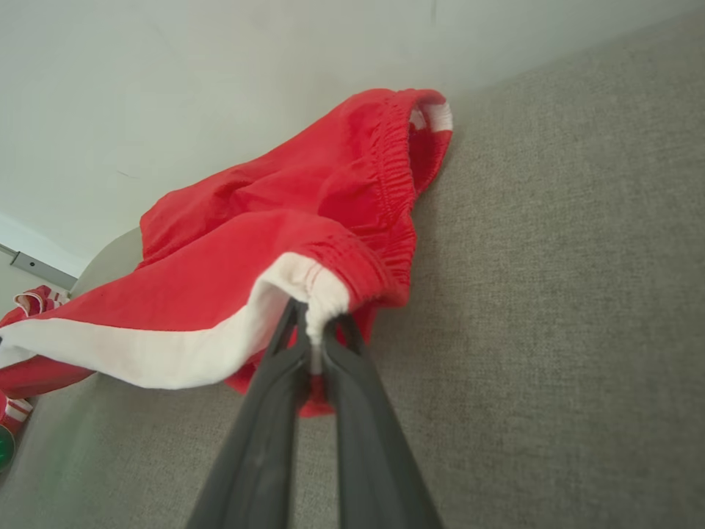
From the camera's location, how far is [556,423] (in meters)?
0.086

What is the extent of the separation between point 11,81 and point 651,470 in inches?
25.93

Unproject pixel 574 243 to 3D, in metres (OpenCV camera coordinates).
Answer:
(0.060, -0.006, 0.101)

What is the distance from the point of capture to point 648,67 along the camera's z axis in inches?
4.43

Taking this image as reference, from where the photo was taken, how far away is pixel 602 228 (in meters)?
0.099

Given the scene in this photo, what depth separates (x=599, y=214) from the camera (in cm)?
10.1

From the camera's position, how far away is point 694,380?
0.254 ft

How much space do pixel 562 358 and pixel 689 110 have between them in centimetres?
7.8

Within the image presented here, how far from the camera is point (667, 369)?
80mm

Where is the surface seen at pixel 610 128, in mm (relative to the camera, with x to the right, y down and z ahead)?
(77, -40, 110)

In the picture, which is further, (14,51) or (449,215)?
(14,51)

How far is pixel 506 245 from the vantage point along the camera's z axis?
0.360 ft

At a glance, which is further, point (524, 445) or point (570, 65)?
point (570, 65)

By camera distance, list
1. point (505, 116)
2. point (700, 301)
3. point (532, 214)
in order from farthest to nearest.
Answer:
point (505, 116), point (532, 214), point (700, 301)

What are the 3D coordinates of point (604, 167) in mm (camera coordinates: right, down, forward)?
(72, -28, 106)

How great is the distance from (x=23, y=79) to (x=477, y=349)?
0.601 meters

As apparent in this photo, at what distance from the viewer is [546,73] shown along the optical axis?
0.132m

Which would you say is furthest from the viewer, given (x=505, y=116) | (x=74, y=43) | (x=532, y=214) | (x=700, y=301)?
(x=74, y=43)

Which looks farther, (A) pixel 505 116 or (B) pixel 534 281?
(A) pixel 505 116

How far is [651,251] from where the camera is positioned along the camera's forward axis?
91 mm

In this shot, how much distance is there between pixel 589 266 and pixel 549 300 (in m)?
0.013

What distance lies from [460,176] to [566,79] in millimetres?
48

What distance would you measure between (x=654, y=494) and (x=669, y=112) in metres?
0.099
